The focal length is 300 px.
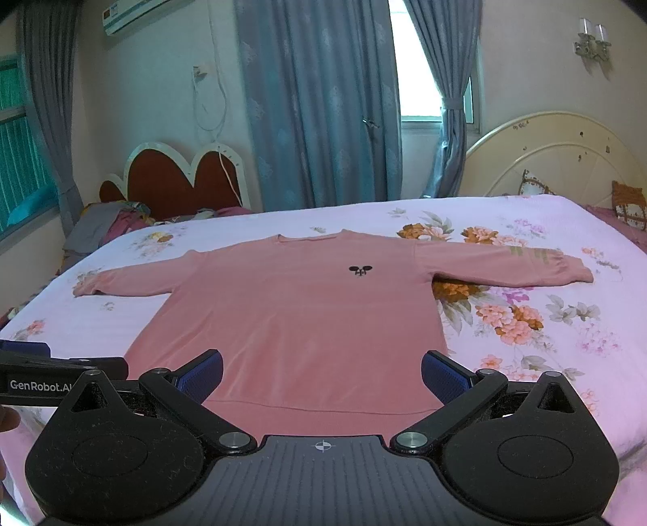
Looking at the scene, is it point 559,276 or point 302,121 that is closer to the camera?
point 559,276

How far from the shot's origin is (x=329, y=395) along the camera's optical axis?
0.368 m

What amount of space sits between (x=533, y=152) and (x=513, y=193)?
0.957ft

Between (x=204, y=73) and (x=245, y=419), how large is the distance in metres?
1.903

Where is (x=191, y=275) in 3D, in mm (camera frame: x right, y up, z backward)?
(-304, 0, -677)

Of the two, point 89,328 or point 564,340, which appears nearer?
point 564,340

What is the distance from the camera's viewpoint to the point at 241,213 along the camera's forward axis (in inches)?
69.66

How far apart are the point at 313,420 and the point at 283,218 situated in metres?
0.696

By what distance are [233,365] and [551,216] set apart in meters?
0.946

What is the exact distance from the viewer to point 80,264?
2.861 feet

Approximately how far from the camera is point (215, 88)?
4.932 feet

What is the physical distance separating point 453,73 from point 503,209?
3.049 ft

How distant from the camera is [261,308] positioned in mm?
540

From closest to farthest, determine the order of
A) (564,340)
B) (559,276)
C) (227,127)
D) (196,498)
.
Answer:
(196,498) → (564,340) → (559,276) → (227,127)

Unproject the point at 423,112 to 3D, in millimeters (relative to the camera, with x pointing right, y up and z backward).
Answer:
(572, 885, -1398)

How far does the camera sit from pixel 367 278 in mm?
582

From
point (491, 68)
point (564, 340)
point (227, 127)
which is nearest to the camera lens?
point (564, 340)

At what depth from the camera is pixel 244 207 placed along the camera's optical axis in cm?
182.2

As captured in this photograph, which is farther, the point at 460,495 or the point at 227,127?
the point at 227,127

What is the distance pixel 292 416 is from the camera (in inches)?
13.52

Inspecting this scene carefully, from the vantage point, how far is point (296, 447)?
0.054 m

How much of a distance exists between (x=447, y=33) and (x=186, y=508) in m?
1.770

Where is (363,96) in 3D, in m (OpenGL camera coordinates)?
(0.233, 0.924, -1.347)
